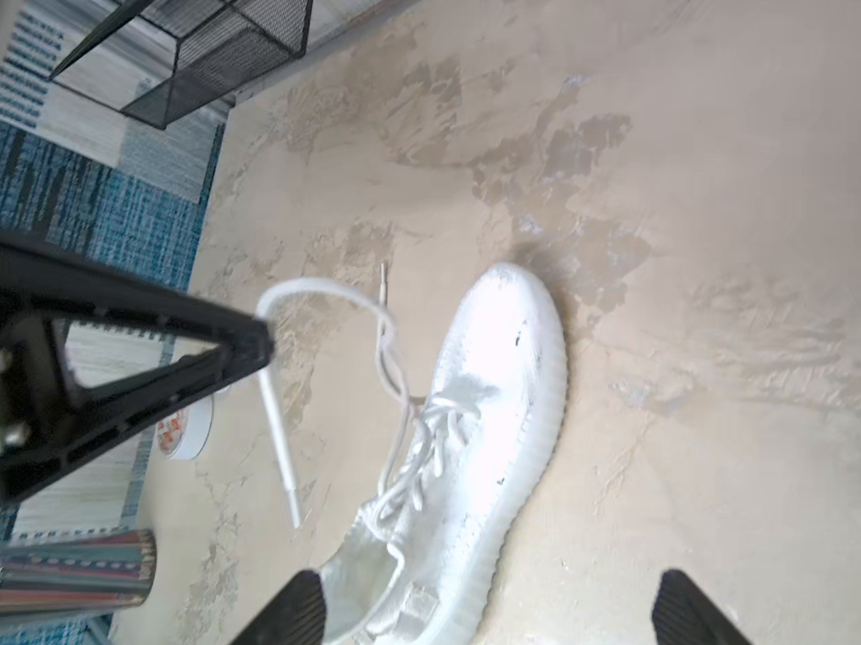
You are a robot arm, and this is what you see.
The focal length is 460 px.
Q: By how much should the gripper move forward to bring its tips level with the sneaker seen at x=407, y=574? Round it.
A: 11 cm
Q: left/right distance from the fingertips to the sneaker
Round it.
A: Left: 4 cm
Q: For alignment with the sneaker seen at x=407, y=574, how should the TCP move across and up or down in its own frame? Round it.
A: Left: 4 cm, down: 13 cm
